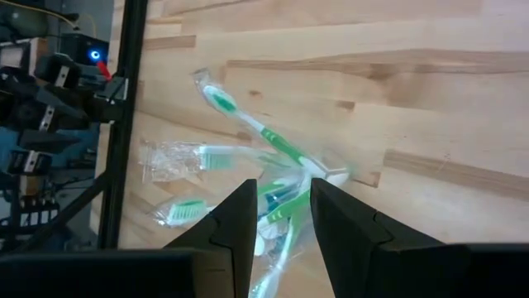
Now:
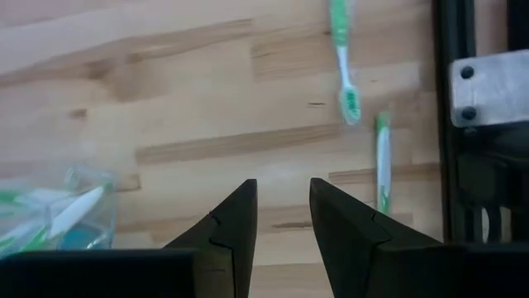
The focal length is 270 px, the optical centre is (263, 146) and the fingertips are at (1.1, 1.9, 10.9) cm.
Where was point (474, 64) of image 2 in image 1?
out of view
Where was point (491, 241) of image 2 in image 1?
out of view
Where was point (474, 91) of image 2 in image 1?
out of view
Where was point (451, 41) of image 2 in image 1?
out of view
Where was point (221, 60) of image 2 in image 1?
out of view
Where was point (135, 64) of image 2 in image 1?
[421, 75]
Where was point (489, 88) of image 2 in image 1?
out of view
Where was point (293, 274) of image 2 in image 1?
out of view
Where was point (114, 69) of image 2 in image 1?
[397, 74]
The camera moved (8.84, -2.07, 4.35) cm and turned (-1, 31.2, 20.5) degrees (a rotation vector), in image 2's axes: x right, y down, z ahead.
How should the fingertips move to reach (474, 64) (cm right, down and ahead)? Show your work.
In image 1: out of view, so can't triangulate
Depth ~ 19.4 cm
Right of the camera ~ 15.5 cm
Down from the camera ~ -6.0 cm
Offset = (right, down, depth) - fingertips = (15.5, -6.0, 19.4) - (1.1, 1.9, 10.9) = (14.4, -7.9, 8.5) cm
Would the fingertips close on that exact spot? no
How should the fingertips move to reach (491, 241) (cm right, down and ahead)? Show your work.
In image 1: out of view, so can't triangulate
Depth ~ 21.5 cm
Right of the camera ~ 18.5 cm
Down from the camera ~ 7.7 cm
Offset = (right, down, depth) - fingertips = (18.5, 7.7, 21.5) - (1.1, 1.9, 10.9) = (17.4, 5.8, 10.6) cm
Would the fingertips close on that exact spot? no
